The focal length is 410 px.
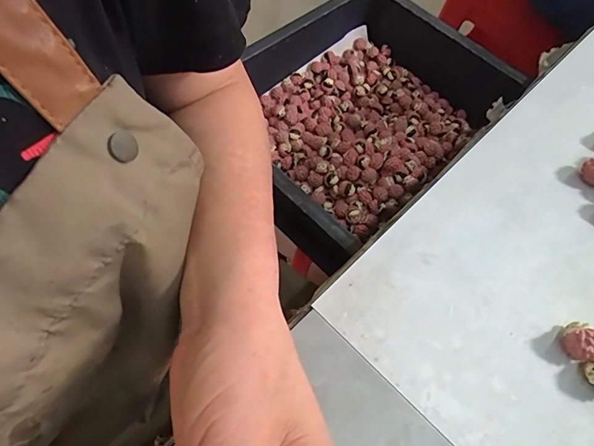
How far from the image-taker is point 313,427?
16.1 centimetres

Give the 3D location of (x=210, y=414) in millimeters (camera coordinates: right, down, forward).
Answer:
(-30, 68, 148)

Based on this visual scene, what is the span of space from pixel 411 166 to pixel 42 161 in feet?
1.533

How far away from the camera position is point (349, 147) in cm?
60.0

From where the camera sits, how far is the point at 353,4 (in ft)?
2.394

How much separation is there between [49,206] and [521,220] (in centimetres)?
26.7

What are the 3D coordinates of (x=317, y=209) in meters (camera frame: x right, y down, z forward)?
(0.025, -0.016, 0.482)

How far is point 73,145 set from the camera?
0.164 meters

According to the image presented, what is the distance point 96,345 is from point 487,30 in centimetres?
109.3

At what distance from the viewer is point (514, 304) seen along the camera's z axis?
241 mm

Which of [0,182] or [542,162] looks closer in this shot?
[0,182]

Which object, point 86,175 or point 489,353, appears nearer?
point 86,175

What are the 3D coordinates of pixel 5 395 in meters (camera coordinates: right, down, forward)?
(-0.120, 0.071, 0.178)

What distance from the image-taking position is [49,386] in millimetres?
195

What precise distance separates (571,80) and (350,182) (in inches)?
11.03

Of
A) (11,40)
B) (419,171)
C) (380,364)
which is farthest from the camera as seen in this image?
(419,171)

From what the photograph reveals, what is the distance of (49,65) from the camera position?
0.503 feet

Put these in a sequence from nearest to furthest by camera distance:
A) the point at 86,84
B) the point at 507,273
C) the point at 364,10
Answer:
1. the point at 86,84
2. the point at 507,273
3. the point at 364,10

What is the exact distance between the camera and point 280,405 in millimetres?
157

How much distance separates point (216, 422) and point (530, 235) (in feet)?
0.741

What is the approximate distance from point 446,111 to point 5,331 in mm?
675

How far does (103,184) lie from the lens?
17.3 centimetres
